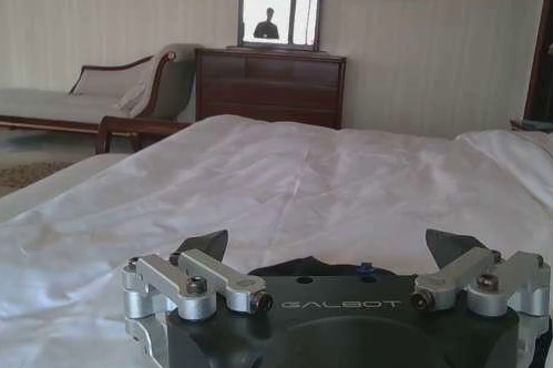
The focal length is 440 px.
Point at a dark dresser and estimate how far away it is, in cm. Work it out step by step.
Position in the image: (274, 85)
Edge pixels: (198, 82), (343, 91)
Span in pixels = sqrt((343 - 198)**2 + (91 - 82)**2) = 145 px
Real span ~ 112.4 cm
Depth = focal length * real span / span in pixels = 440 * 112.4 / 145 = 341.1 cm
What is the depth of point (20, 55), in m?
3.95
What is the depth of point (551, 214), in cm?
103.3
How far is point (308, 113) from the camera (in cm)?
336.3
